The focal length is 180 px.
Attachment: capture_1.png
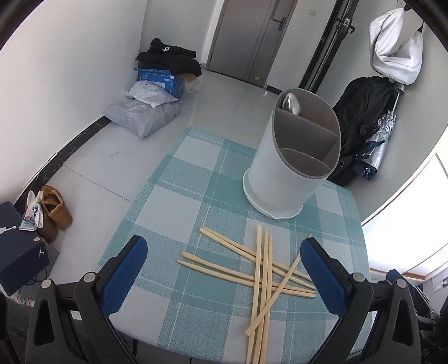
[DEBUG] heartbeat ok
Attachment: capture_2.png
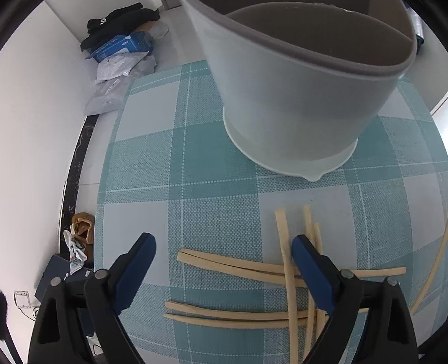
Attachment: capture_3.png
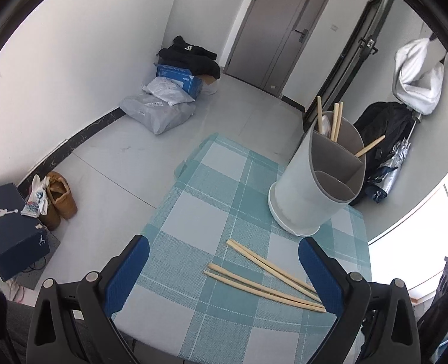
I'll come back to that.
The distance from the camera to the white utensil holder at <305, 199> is 22.6 centimeters.
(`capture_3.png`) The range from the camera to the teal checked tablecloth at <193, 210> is 24.5 centimeters.
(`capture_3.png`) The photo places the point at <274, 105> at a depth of 196.1 centimeters.
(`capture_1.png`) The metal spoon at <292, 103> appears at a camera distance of 23.4 centimeters.
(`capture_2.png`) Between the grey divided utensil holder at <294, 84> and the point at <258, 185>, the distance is 9.2 centimeters.
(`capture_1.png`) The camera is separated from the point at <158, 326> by 13.7 centimeters.
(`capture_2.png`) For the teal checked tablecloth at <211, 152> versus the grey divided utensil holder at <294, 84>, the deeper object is the teal checked tablecloth.
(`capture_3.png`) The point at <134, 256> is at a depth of 8.5 centimeters.
